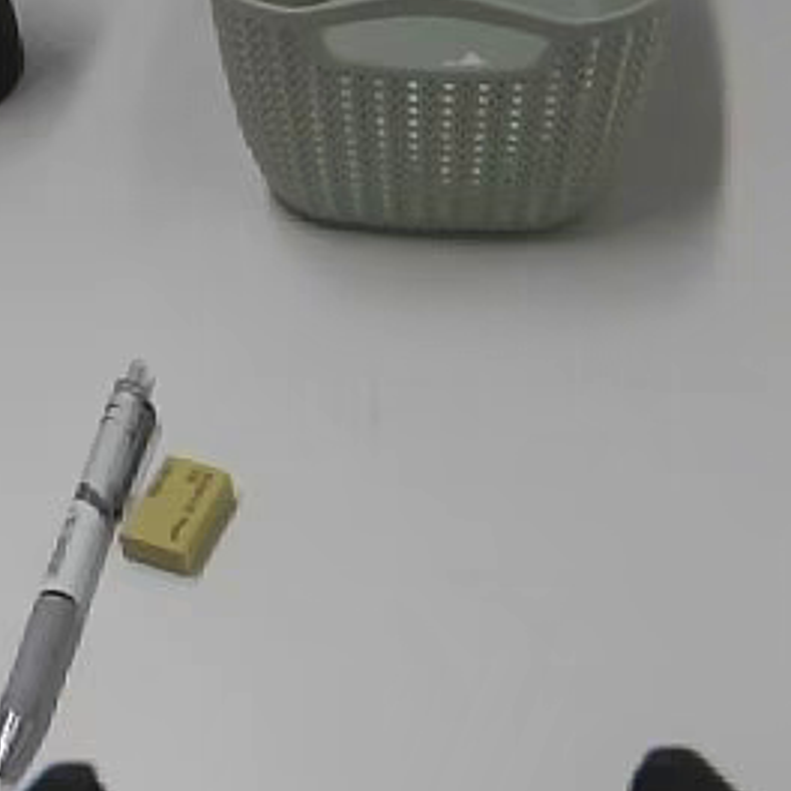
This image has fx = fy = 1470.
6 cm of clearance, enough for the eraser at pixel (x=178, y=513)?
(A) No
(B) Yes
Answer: (B)
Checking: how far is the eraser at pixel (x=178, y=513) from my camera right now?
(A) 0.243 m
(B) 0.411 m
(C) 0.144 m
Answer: (B)
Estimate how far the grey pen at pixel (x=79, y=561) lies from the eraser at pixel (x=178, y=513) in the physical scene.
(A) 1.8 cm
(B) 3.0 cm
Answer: (B)
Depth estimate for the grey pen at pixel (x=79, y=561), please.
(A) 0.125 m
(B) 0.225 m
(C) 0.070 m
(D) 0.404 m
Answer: (D)
